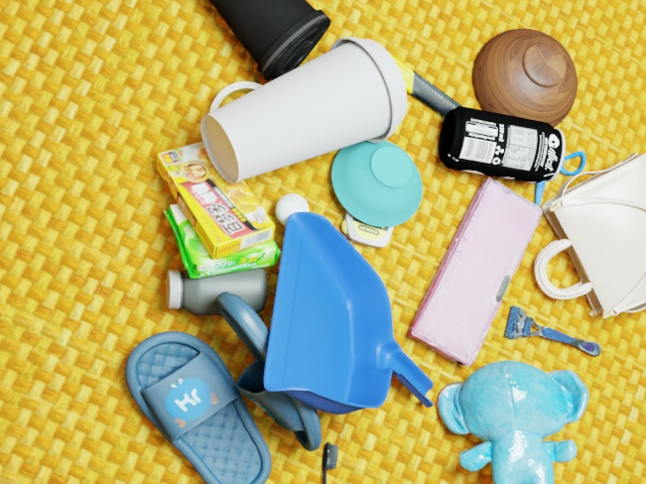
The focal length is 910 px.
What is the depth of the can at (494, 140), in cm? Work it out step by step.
Edges: (439, 134), (563, 157)
Real span across the line of sight: about 16.0 cm
Apparent span = sqrt((563 - 439)^2 + (157 - 134)^2) = 126 px
Distance from the camera = focal length * real span / apparent span = 910 * 16.0 / 126 = 115.6 cm
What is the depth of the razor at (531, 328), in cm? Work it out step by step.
Edges: (505, 326), (600, 345)
Real span across the line of sight: about 12.6 cm
Apparent span = sqrt((600 - 505)^2 + (345 - 326)^2) = 97 px
Distance from the camera = focal length * real span / apparent span = 910 * 12.6 / 97 = 118.2 cm
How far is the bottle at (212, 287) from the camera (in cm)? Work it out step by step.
Edges: (167, 292), (266, 291)
Real span across the line of sight: about 11.3 cm
Apparent span = sqrt((266 - 167)^2 + (292 - 291)^2) = 99 px
Distance from the camera = focal length * real span / apparent span = 910 * 11.3 / 99 = 103.9 cm
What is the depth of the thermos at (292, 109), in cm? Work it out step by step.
Edges: (201, 136), (403, 76)
Real span across the line of sight: about 24.4 cm
Apparent span = sqrt((403 - 201)^2 + (136 - 76)^2) = 211 px
Distance from the camera = focal length * real span / apparent span = 910 * 24.4 / 211 = 105.2 cm
